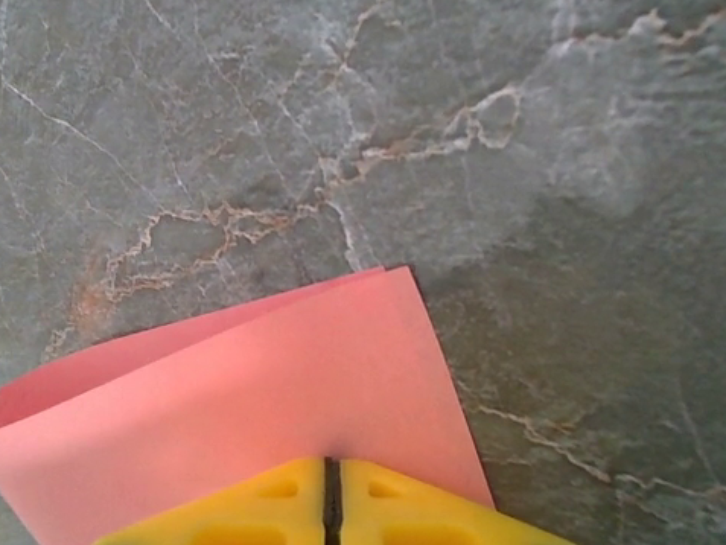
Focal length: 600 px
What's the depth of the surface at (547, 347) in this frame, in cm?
7
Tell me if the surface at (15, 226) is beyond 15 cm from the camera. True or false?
False.
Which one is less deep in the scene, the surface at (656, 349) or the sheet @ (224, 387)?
surface at (656, 349)
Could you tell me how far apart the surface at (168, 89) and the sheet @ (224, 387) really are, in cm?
5
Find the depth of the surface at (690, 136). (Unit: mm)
57
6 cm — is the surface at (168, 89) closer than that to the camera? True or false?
False.
